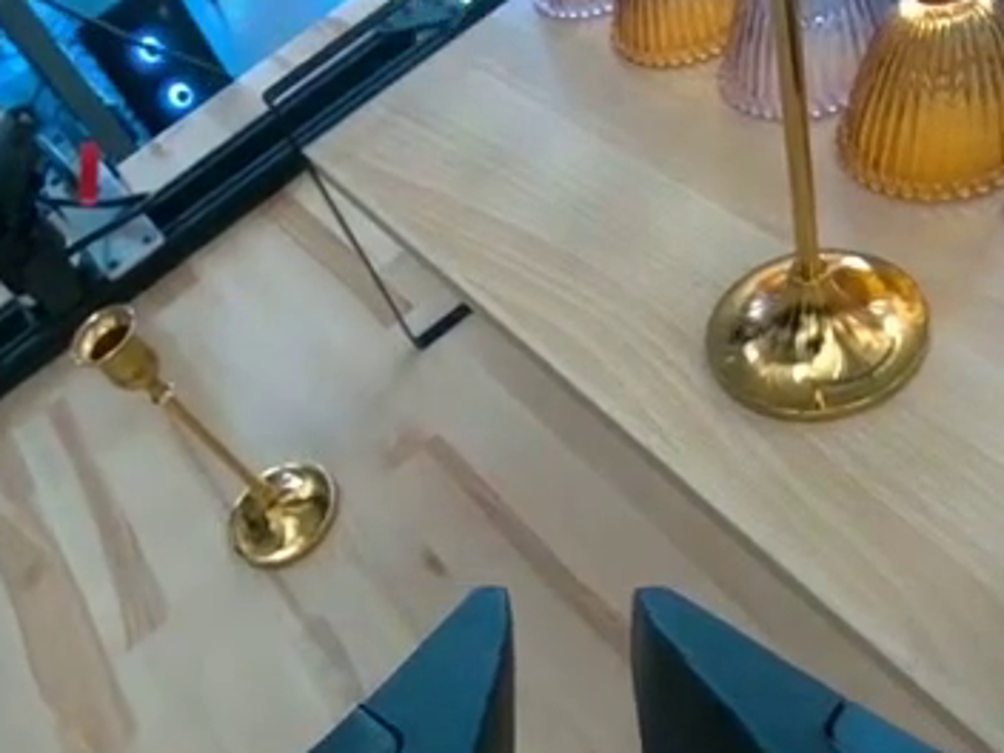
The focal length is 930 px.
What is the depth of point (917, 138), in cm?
30.3
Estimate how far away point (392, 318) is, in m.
0.588
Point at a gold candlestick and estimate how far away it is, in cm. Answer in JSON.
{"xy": [283, 514], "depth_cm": 51.2}
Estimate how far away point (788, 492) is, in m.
0.269
